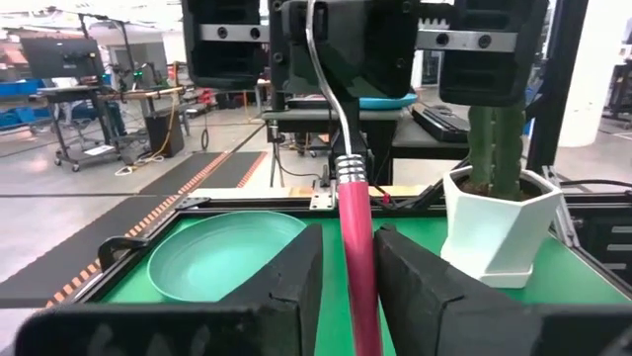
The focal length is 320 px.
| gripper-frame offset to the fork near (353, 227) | Right by 1 millimetre, up by 7 millimetres, back by 6 millimetres |
